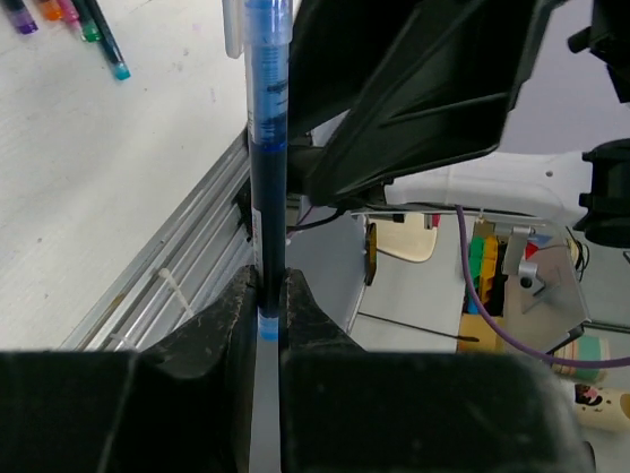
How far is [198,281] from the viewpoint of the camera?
0.441 m

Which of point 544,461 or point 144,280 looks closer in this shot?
point 544,461

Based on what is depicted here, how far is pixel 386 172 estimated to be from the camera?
0.546 ft

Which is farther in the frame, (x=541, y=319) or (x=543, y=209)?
(x=541, y=319)

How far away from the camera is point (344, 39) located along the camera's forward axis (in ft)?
0.573

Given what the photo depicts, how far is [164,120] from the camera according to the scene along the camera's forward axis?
1.187 feet

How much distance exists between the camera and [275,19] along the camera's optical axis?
8.9cm

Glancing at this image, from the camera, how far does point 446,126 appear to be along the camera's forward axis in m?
0.174

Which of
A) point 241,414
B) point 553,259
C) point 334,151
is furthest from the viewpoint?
point 553,259

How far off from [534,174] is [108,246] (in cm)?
39.6

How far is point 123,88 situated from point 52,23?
6.6cm

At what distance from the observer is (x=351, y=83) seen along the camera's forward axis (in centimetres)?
19.0

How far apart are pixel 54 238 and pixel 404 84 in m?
0.244

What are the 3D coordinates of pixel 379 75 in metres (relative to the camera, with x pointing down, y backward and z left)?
(-0.052, -0.144, -0.021)

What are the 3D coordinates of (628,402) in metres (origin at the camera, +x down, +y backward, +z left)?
(0.786, -2.199, -1.485)

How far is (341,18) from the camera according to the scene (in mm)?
168

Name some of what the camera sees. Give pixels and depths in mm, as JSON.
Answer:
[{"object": "clip", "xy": [233, 9], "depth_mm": 90}, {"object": "blue pen", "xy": [268, 122], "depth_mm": 104}]

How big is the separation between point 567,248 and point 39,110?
1.013 meters
